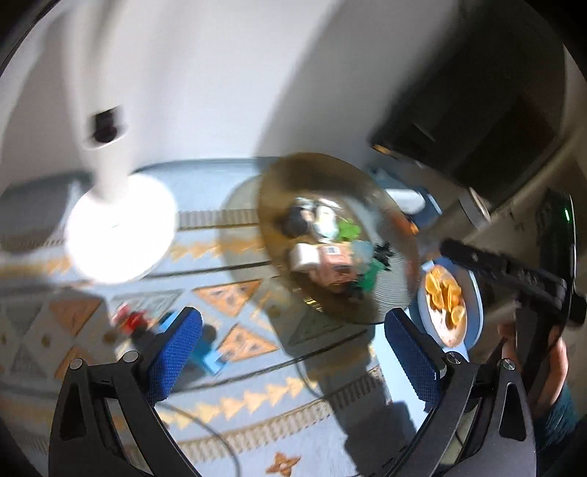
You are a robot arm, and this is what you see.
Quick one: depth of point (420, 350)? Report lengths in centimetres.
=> About 7.1 cm.
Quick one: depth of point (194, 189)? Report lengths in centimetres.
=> About 30.3 cm.
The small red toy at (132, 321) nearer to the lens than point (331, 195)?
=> Yep.
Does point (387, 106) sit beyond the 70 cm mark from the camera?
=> Nope.
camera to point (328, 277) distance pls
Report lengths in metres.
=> About 0.287 m.
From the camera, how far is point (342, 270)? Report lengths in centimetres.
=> About 29.4 cm.
